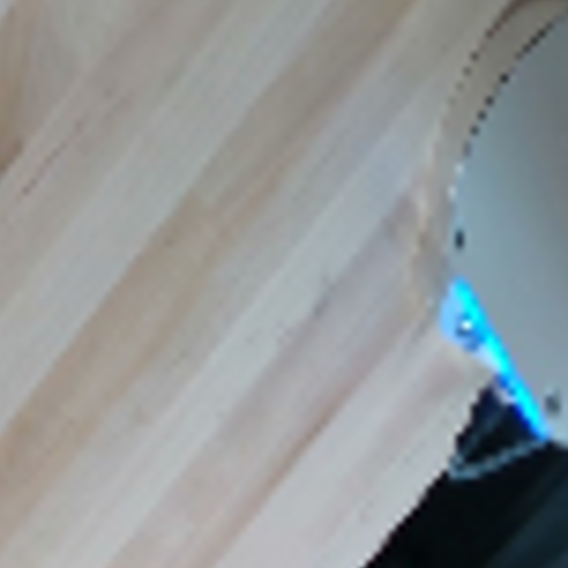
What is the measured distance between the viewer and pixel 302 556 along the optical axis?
59.9cm

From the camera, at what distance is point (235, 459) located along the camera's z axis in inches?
20.57

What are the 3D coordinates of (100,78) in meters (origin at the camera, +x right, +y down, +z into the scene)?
(-0.072, -0.061, 0.369)

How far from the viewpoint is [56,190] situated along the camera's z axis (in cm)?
38.8

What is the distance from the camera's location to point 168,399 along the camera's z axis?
18.81 inches

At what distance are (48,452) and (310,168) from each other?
16.5 cm

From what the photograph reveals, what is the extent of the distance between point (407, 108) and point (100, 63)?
0.486ft

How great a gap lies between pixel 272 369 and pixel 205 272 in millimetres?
74

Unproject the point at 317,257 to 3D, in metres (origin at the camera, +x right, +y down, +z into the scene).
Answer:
(0.017, -0.010, 0.468)

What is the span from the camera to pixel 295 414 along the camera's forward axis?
524mm

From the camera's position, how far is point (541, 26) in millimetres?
424

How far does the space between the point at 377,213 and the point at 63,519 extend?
200 millimetres

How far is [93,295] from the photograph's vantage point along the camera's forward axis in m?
0.42

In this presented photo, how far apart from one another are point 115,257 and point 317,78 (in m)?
0.11

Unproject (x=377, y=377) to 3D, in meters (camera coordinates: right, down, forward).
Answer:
(0.054, 0.041, 0.536)

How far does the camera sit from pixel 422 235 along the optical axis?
0.48 metres

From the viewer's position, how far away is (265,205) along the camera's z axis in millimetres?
436

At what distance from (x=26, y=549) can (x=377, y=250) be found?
213 mm
